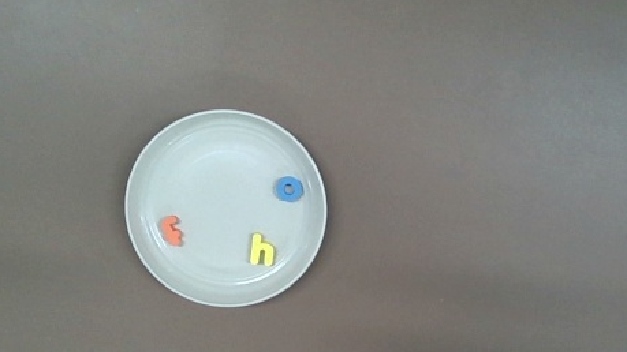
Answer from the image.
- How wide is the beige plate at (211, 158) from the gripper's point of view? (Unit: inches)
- That'd be about 7.9 in.
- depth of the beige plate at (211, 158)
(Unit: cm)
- It's 53.2 cm away.
